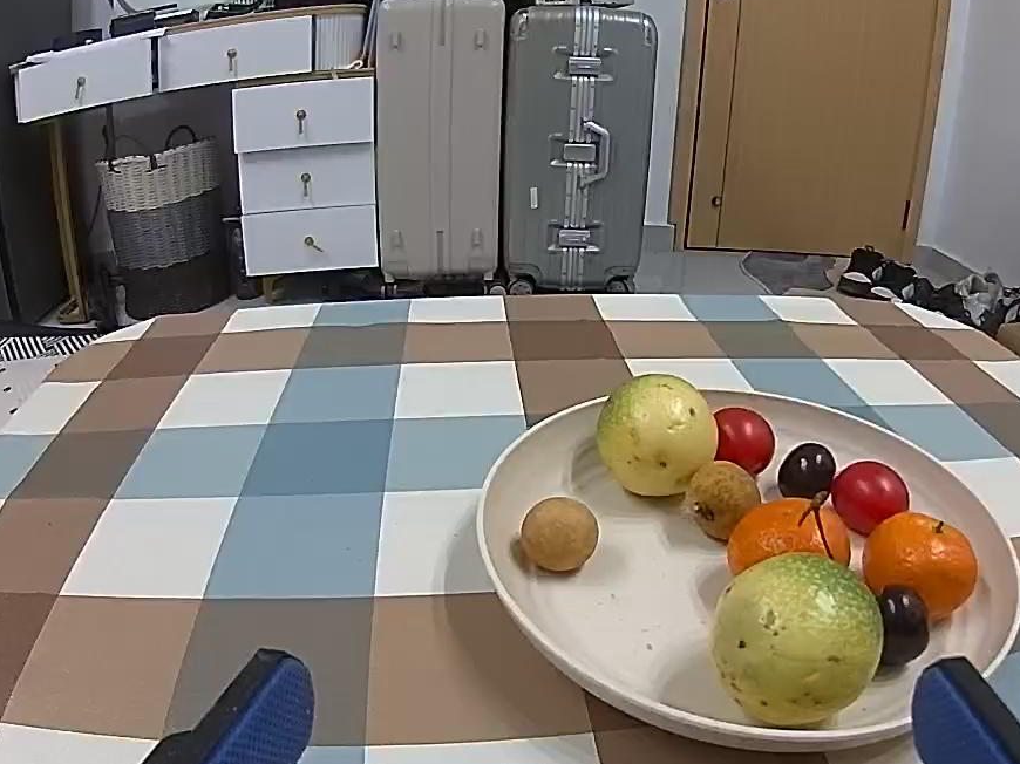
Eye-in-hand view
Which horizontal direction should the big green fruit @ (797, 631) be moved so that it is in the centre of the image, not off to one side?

left

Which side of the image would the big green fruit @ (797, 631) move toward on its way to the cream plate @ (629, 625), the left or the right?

left

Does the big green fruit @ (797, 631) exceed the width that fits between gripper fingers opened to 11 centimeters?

no

